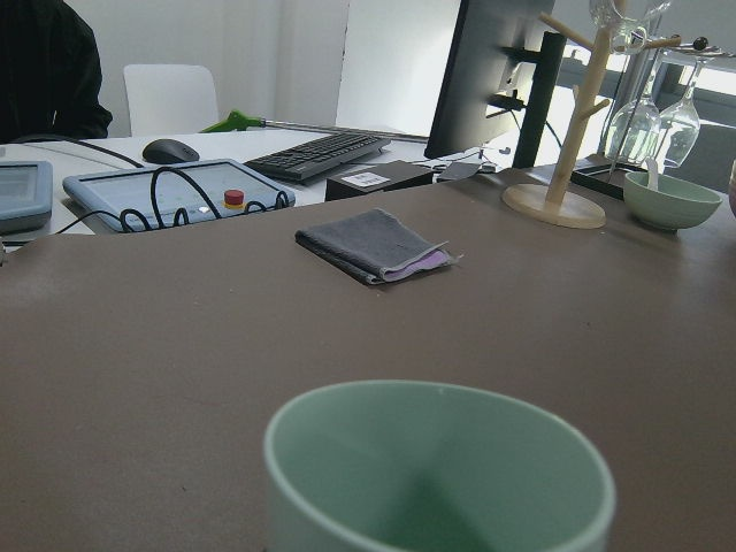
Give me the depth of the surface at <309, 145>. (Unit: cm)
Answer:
Around 123.0 centimeters.
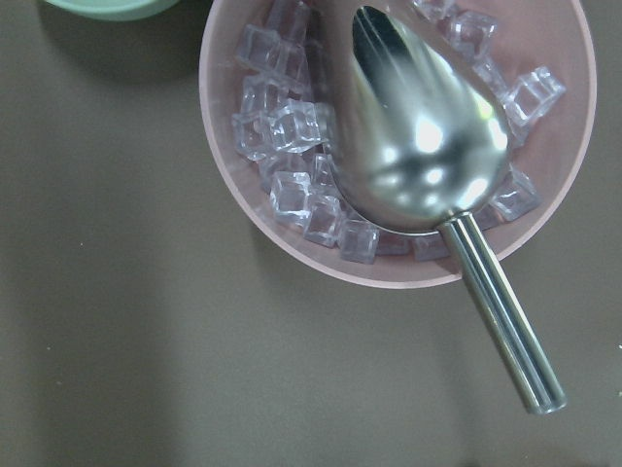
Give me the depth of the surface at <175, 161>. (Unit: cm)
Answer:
Around 30.8 centimeters.
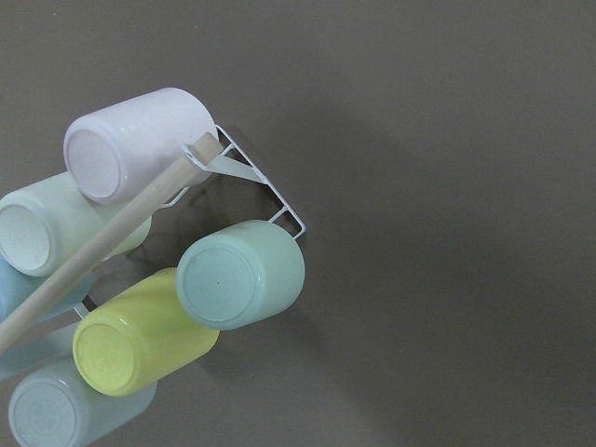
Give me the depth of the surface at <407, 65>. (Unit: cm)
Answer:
Around 39.2 centimeters.
